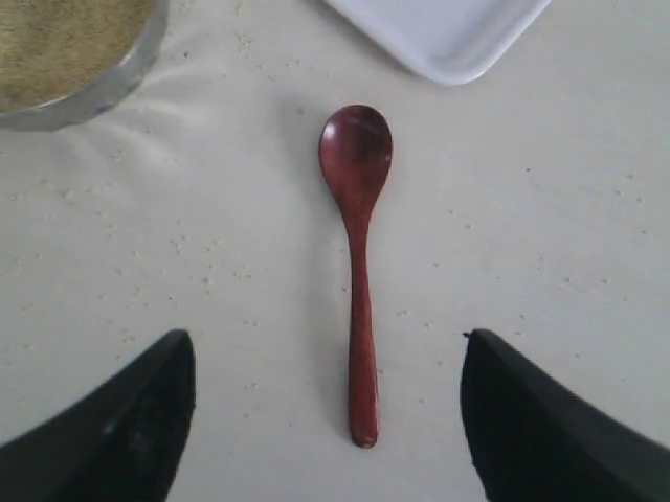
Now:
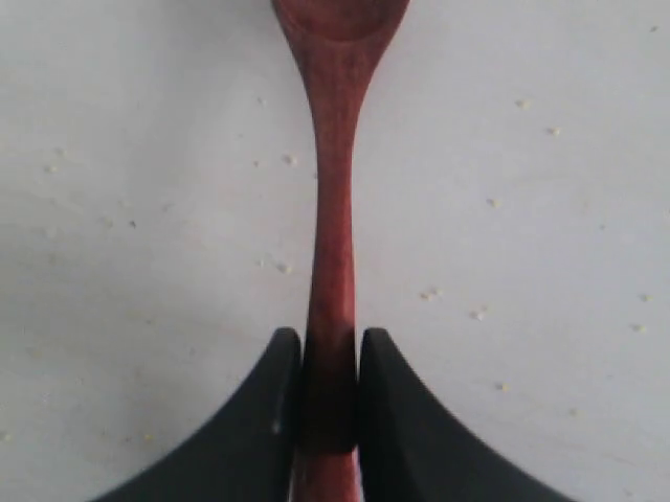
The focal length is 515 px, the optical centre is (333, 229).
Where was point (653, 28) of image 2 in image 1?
[529, 168]
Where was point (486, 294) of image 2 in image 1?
[433, 314]
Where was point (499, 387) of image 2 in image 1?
[440, 363]
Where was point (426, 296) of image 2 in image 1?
[400, 314]
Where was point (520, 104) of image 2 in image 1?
[452, 211]
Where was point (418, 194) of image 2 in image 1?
[396, 260]
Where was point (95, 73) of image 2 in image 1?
[232, 199]
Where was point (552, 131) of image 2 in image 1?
[469, 226]
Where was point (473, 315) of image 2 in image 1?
[426, 324]
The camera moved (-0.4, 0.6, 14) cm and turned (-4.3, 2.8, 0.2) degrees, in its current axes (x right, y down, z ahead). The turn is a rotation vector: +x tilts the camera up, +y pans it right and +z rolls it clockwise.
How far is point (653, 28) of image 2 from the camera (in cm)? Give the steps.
Match in image 1: (529, 168)
Lens distortion: small
With the camera's turn undone = (529, 168) rotated by (4.3, -2.8, -0.2) degrees = (503, 129)
Disparity in x = 503 - 653 = -150 px
Pixels from centre = 503 - 333 = 170 px
Depth = (focal length × move right - pixels from centre × move ahead) / disparity = (515 × (-0.4) - 170 × 14) / (-150) = (-206 - 2380) / (-150) = -2586 / (-150) = 17.2 cm
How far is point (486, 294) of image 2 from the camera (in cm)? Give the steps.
Match in image 1: (433, 314)
Lens distortion: small
With the camera's turn undone = (433, 314) rotated by (4.3, -2.8, -0.2) degrees = (407, 274)
Disparity in x = 407 - 486 = -79 px
Pixels from centre = 407 - 333 = 74 px
Depth = (focal length × move right - pixels from centre × move ahead) / disparity = (515 × (-0.4) - 74 × 14) / (-79) = (-206 - 1036) / (-79) = -1242 / (-79) = 15.7 cm
